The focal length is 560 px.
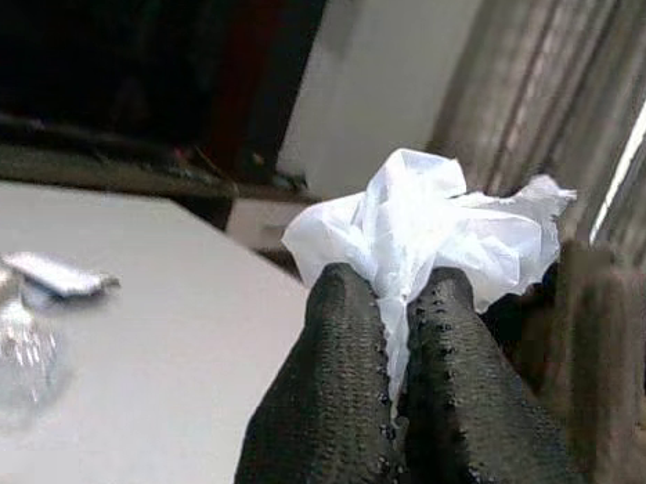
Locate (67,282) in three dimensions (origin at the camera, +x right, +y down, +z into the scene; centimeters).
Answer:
(-24.8, 4.0, 54.8)

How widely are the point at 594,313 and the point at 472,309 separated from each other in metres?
0.832

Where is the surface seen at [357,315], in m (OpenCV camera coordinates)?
(0.005, 0.010, 0.075)

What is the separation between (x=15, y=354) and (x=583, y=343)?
764 mm

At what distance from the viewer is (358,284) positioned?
0.284 ft

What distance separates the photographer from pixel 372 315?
0.077m

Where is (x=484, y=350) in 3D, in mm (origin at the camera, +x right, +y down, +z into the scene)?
(21, 14, 69)

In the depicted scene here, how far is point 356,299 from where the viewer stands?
0.080 m

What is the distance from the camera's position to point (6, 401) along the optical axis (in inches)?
15.34

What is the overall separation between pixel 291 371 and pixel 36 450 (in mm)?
359

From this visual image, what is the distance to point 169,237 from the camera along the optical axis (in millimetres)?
877

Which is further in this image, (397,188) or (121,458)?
(121,458)

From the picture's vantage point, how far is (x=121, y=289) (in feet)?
2.044

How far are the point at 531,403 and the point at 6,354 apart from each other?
0.412 metres

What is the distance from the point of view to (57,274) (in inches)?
21.81

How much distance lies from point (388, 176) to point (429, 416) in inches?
2.10

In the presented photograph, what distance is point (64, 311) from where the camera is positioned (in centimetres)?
53.5

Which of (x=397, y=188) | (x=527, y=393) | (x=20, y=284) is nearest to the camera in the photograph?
(x=527, y=393)

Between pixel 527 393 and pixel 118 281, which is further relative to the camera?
pixel 118 281

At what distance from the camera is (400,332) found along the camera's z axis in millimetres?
82

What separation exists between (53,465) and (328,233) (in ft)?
1.098

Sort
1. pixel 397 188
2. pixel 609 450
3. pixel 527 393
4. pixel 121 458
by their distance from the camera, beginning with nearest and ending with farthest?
pixel 527 393 → pixel 397 188 → pixel 121 458 → pixel 609 450

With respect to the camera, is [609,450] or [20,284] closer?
[20,284]
